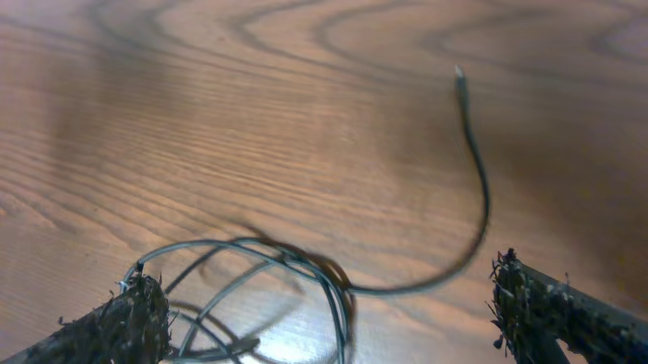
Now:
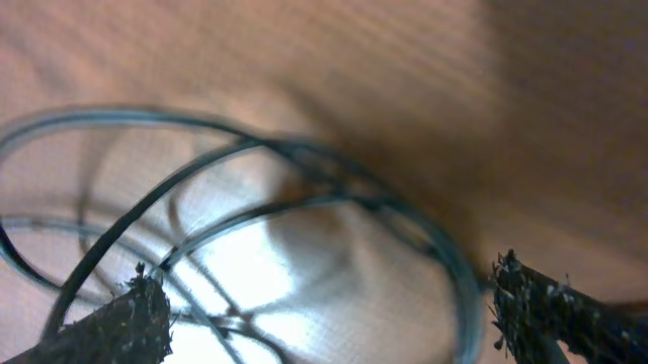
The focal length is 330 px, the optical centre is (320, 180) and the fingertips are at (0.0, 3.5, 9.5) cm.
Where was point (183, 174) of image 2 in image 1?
[192, 266]
